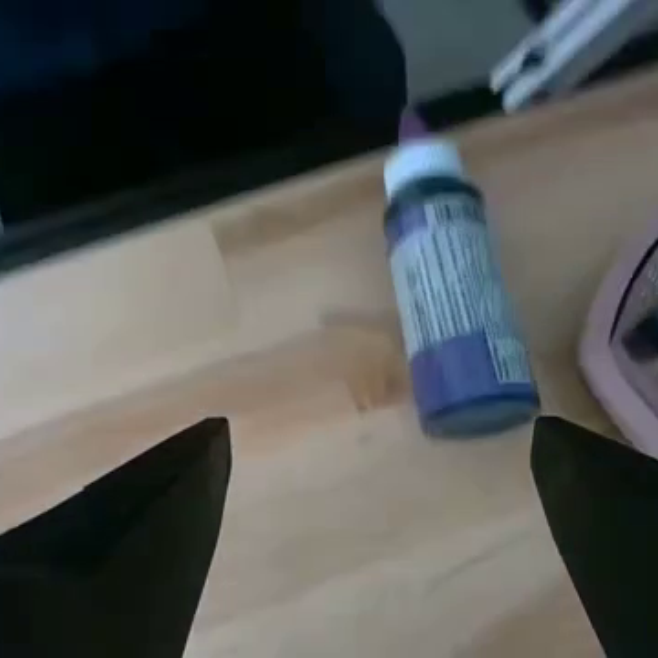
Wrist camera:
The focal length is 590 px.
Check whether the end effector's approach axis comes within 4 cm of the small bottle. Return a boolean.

true

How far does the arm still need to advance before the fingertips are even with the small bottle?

6.3 cm

